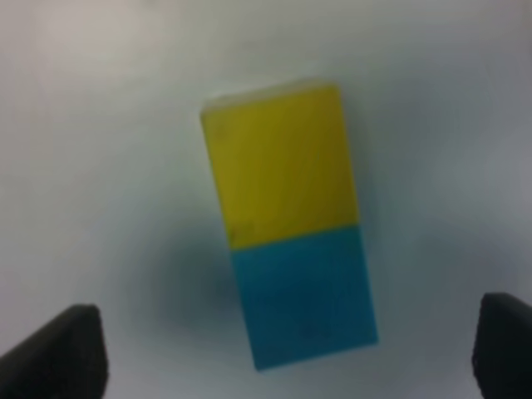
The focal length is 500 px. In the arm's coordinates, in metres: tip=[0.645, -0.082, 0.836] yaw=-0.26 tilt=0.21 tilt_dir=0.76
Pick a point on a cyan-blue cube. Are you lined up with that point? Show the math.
Cyan-blue cube: at (303, 294)
Spot straight below the gripper: (258, 272)
Gap right in the picture ≈ 0.015 m
Gap up in the picture ≈ -0.009 m
Picture right, in the arm's axes = (cos(yaw), sin(yaw)) = (cos(-0.26), sin(-0.26)) = (0.966, -0.257)
Picture up, in the arm's axes = (-sin(yaw), cos(yaw)) = (0.257, 0.966)
Move = gap right * picture right + gap up * picture up = 0.015 * (0.966, -0.257) + (-0.009) * (0.257, 0.966) = (0.012, -0.013) m
New position = tip + move = (0.645, -0.082) + (0.012, -0.013) = (0.657, -0.095) m
Distance to move = sqrt(0.012^2 + (-0.013)^2) = 0.018 m
Lined up (within 0.02 m)? 0.018 < 0.02, so yes
